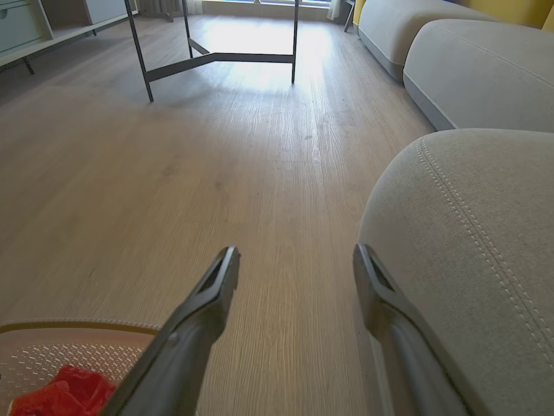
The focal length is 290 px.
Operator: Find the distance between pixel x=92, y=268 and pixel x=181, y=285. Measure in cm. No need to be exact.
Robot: approximately 20 cm
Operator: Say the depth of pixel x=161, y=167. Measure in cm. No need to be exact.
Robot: approximately 88 cm
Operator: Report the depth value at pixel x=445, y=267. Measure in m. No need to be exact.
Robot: approximately 0.23 m
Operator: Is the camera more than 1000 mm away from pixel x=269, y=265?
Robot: nope
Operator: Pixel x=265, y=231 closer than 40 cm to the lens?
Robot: nope
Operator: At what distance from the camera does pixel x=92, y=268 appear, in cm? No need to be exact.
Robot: approximately 60 cm
